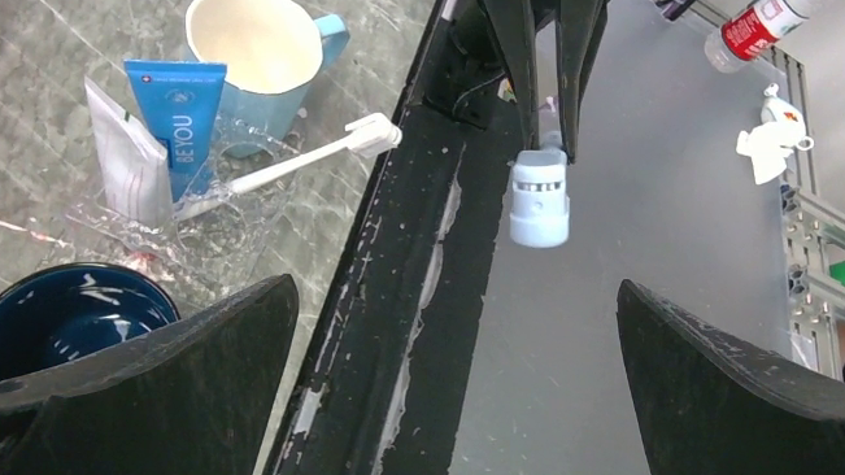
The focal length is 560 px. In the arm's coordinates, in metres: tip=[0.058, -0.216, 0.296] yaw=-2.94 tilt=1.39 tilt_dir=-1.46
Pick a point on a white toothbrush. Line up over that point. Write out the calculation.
White toothbrush: pixel (279, 170)
Spot straight below the gripper: (286, 424)
Offset right in the picture ≈ -0.041 m
Offset up in the picture ≈ 0.136 m
Picture right, in the arm's axes = (cos(yaw), sin(yaw)) = (cos(-2.94), sin(-2.94)) = (-0.980, -0.200)
Picture up, in the arm's axes = (-sin(yaw), cos(yaw)) = (0.200, -0.980)
Move = offset right × picture right + offset up × picture up = -0.041 × (-0.980, -0.200) + 0.136 × (0.200, -0.980) = (0.067, -0.125) m
New position = tip + move = (0.058, -0.216) + (0.067, -0.125) = (0.125, -0.341) m
Length of the move = √(0.067² + (-0.125)²) = 0.142 m
Lined up before the move (within 0.02 m)? 0.142 ≥ 0.02, so no
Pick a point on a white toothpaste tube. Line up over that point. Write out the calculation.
White toothpaste tube: pixel (125, 158)
Spot straight below the gripper: (286, 424)
Offset right in the picture ≈ -0.114 m
Offset up in the picture ≈ 0.099 m
Picture right, in the arm's axes = (cos(yaw), sin(yaw)) = (cos(-2.94), sin(-2.94)) = (-0.980, -0.200)
Picture up, in the arm's axes = (-sin(yaw), cos(yaw)) = (0.200, -0.980)
Move = offset right × picture right + offset up × picture up = -0.114 × (-0.980, -0.200) + 0.099 × (0.200, -0.980) = (0.132, -0.074) m
New position = tip + move = (0.058, -0.216) + (0.132, -0.074) = (0.190, -0.290) m
Length of the move = √(0.132² + (-0.074)²) = 0.151 m
Lined up before the move (within 0.02 m)? 0.151 ≥ 0.02, so no
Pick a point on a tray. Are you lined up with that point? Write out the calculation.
Tray: pixel (85, 229)
Spot straight below the gripper: (286, 424)
Offset right in the picture ≈ -0.150 m
Offset up in the picture ≈ 0.112 m
Picture right, in the arm's axes = (cos(yaw), sin(yaw)) = (cos(-2.94), sin(-2.94)) = (-0.980, -0.200)
Picture up, in the arm's axes = (-sin(yaw), cos(yaw)) = (0.200, -0.980)
Move = offset right × picture right + offset up × picture up = -0.150 × (-0.980, -0.200) + 0.112 × (0.200, -0.980) = (0.169, -0.080) m
New position = tip + move = (0.058, -0.216) + (0.169, -0.080) = (0.227, -0.296) m
Length of the move = √(0.169² + (-0.080)²) = 0.187 m
Lined up (within 0.02 m)? 0.187 ≥ 0.02, so no
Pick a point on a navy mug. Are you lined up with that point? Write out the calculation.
Navy mug: pixel (60, 319)
Spot straight below the gripper: (286, 424)
Offset right in the picture ≈ -0.138 m
Offset up in the picture ≈ 0.041 m
Picture right, in the arm's axes = (cos(yaw), sin(yaw)) = (cos(-2.94), sin(-2.94)) = (-0.980, -0.200)
Picture up, in the arm's axes = (-sin(yaw), cos(yaw)) = (0.200, -0.980)
Move = offset right × picture right + offset up × picture up = -0.138 × (-0.980, -0.200) + 0.041 × (0.200, -0.980) = (0.143, -0.013) m
New position = tip + move = (0.058, -0.216) + (0.143, -0.013) = (0.201, -0.229) m
Length of the move = √(0.143² + (-0.013)²) = 0.144 m
Lined up (within 0.02 m)? 0.144 ≥ 0.02, so no
